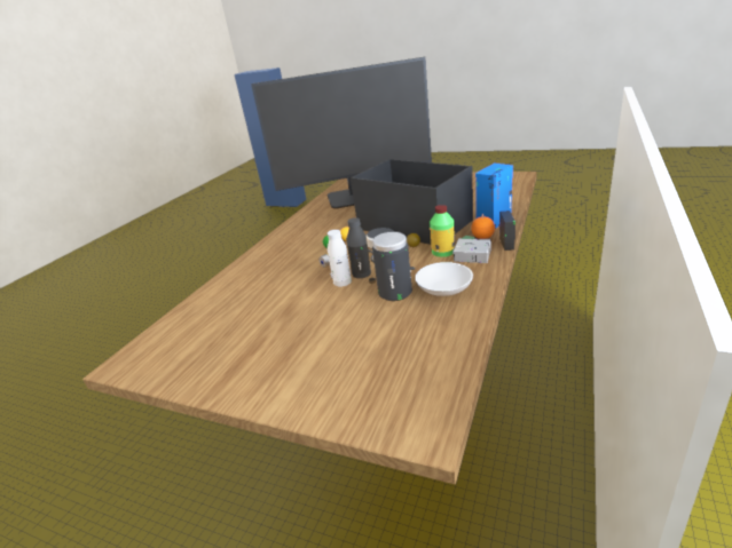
the depth at point [375, 467], in cm? Return JSON.
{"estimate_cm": 146}

What's the depth to the box at [494, 191], in cm? Return JSON.
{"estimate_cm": 129}

camera to the bowl at [443, 278] longer than camera to point [565, 245]? Return JSON.
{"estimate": false}

From this vantage point, how far off is the jar at [392, 265], in cm? Return JSON.
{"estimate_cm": 103}

Length of the straight line joining the bowl at [443, 278] and the box at [494, 191], in cm? Return JSON.
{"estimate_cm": 33}

